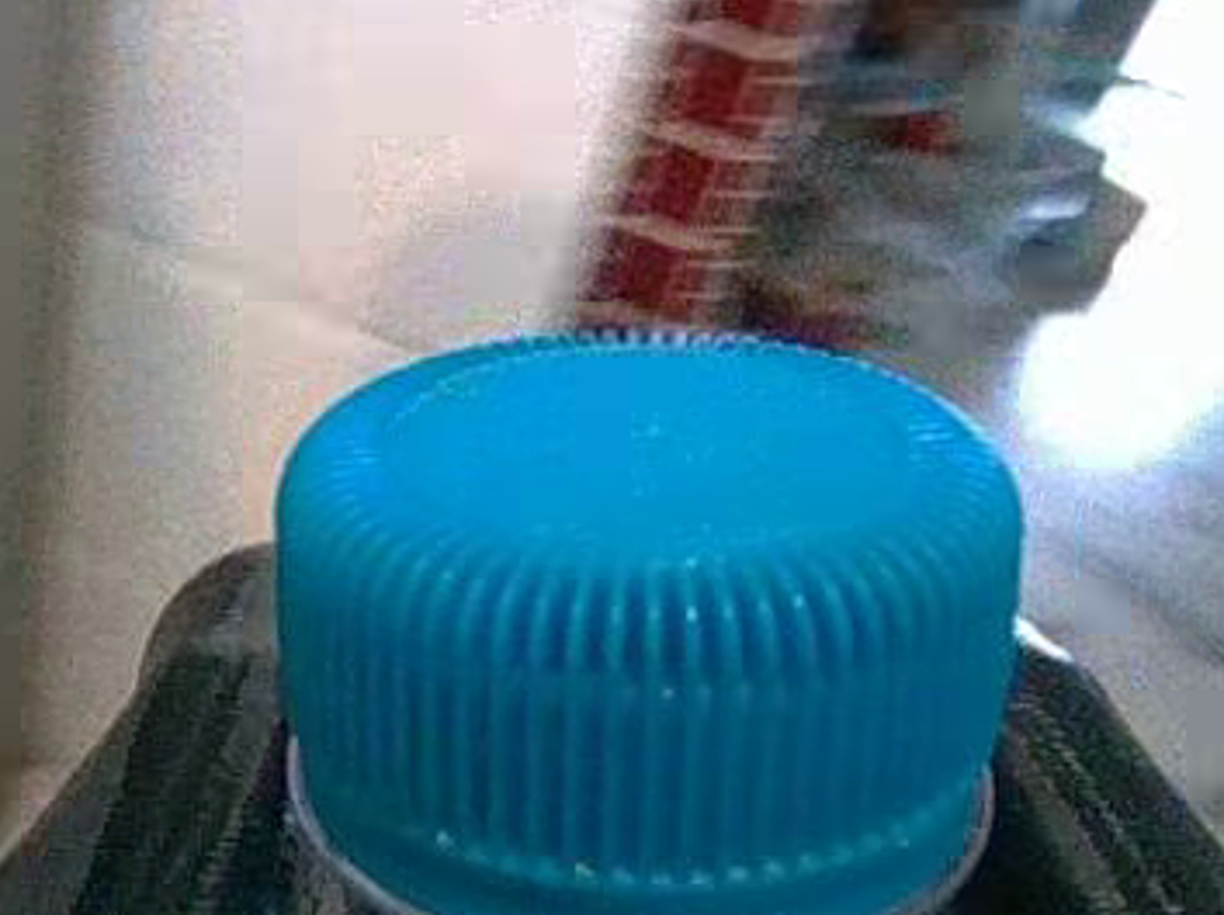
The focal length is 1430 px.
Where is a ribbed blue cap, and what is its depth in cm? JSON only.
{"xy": [646, 629], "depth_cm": 5.6}
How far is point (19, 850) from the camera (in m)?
0.068
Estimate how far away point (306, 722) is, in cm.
6.5
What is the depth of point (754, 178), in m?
0.629
